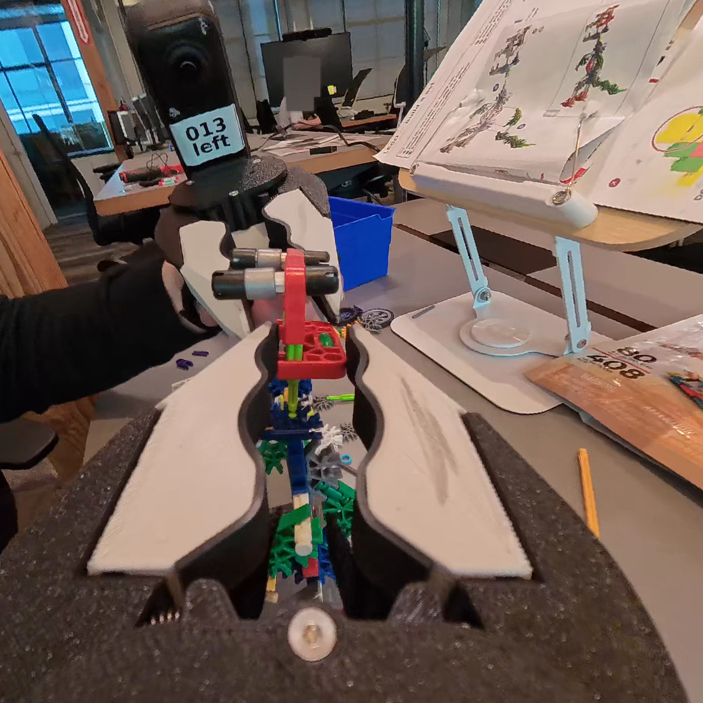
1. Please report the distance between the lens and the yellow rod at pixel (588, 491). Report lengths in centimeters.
29.4 centimeters.
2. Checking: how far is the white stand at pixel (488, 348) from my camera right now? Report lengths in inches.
17.9 inches.
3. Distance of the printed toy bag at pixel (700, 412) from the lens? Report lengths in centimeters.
33.9 centimeters.
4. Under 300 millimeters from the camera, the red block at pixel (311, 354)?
Yep.
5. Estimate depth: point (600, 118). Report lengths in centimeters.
32.2 centimeters.
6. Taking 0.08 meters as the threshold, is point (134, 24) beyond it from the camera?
Yep.
